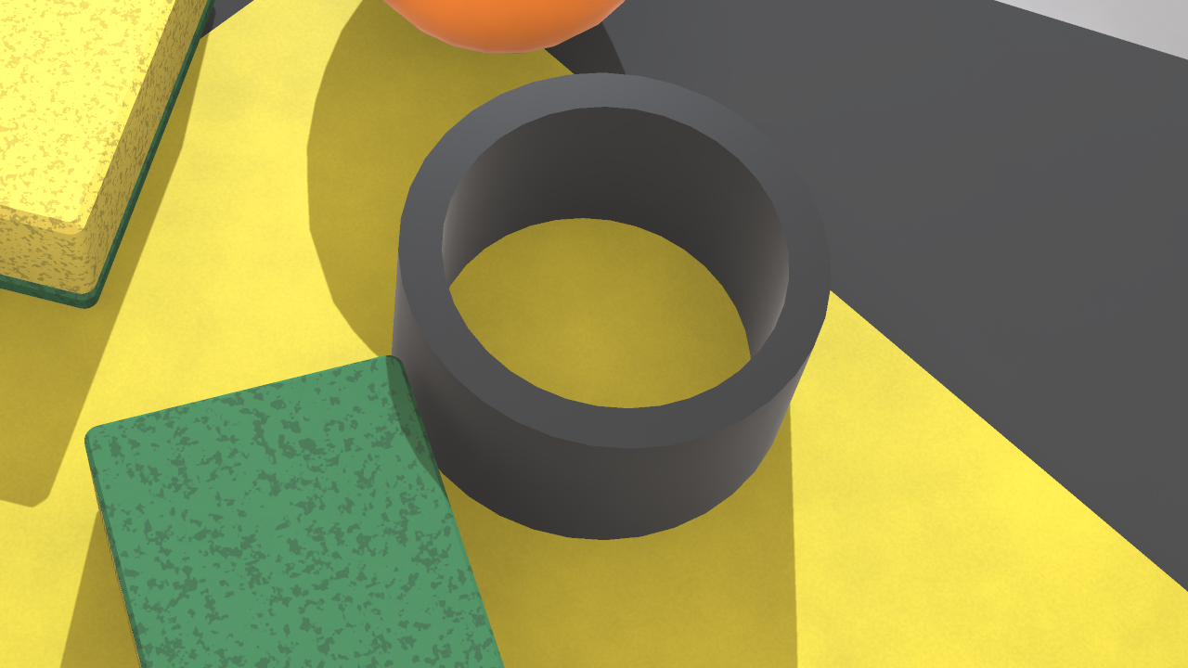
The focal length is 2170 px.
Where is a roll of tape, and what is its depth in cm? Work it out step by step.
Position in the image: (654, 186)
Endpoints: (594, 539), (628, 75)
Span in pixels = sqrt((628 - 594)^2 + (539 - 75)^2) = 465 px
True span: about 10.5 cm
Depth = focal length * true span / span in pixels = 2170 * 10.5 / 465 = 49.0 cm
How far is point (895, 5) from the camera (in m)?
0.577
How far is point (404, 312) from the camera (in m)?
0.468
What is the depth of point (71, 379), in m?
0.495
